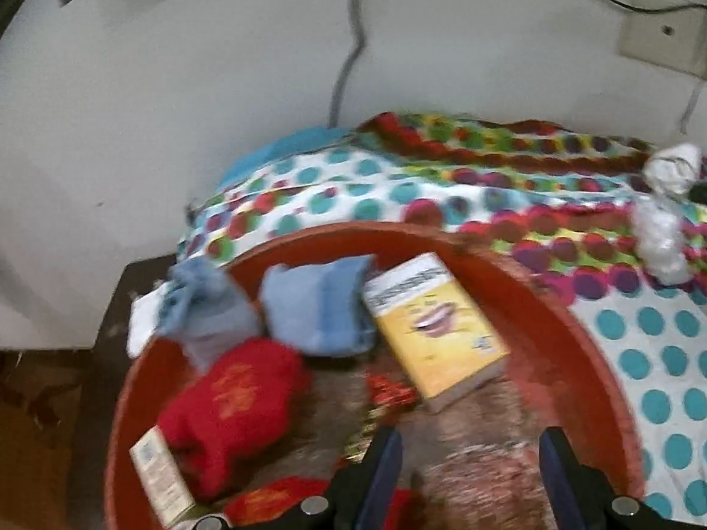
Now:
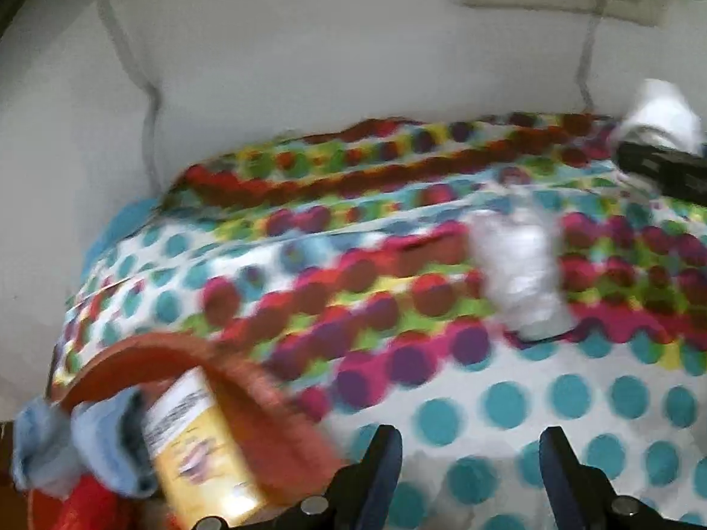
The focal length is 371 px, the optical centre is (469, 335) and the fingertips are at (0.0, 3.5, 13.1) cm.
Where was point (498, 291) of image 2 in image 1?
[649, 246]
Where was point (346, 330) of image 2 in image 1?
[541, 256]
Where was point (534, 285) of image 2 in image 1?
[672, 247]
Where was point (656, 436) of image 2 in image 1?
out of view
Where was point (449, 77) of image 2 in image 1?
[594, 103]
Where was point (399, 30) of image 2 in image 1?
[572, 60]
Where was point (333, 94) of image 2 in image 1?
[510, 93]
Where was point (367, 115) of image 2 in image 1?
[531, 116]
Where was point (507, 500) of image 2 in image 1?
[656, 381]
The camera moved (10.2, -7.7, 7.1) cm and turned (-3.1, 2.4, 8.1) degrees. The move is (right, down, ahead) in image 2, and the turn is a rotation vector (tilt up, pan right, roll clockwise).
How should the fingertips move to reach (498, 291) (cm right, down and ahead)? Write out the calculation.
Match in image 1: (649, 246)
Lens distortion: too large to triangulate
Estimated depth ≈ 18.2 cm
Right of the camera = (x − centre x) × depth / focal length = (498 − 469) × 18.2 / 371 = 1.4 cm
Down from the camera = (y − centre y) × depth / focal length = (291 − 335) × 18.2 / 371 = -2.2 cm
Offset = (right, down, depth) − fingertips = (1.4, -2.2, 18.2) − (0.0, 3.5, 13.1) = (1.4, -5.7, 5.1) cm
Between the fingers? no
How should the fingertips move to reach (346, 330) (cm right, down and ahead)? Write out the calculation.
Match in image 1: (541, 256)
Lens distortion: small
With the camera's turn undone = (541, 256) rotated by (3.1, -2.4, -8.1) degrees = (513, 227)
Disparity in x = 513 − 346 = 167 px
Pixels from centre = 513 − 469 = 44 px
Depth = (focal length × move right − pixels from centre × move ahead) / disparity = (371 × 10.2 − 44 × 7.1) / 167 = (3784.2 − 312.4) / 167 = 3471.8 / 167 = 20.8 cm
Right of the camera ≈ -7.1 cm
Down from the camera ≈ -0.3 cm
Offset = (right, down, depth) − fingertips = (-7.1, -0.3, 20.8) − (0.0, 3.5, 13.1) = (-7.1, -3.8, 7.7) cm
Between the fingers? no
